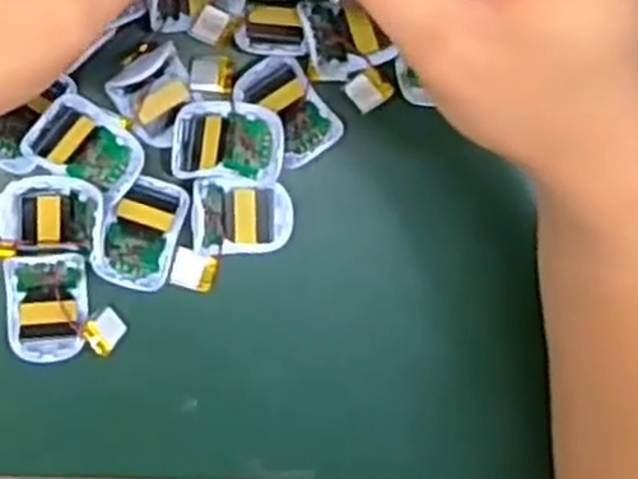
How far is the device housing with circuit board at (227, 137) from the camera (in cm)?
36.1
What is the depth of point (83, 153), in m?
0.34
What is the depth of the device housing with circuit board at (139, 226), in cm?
35.6
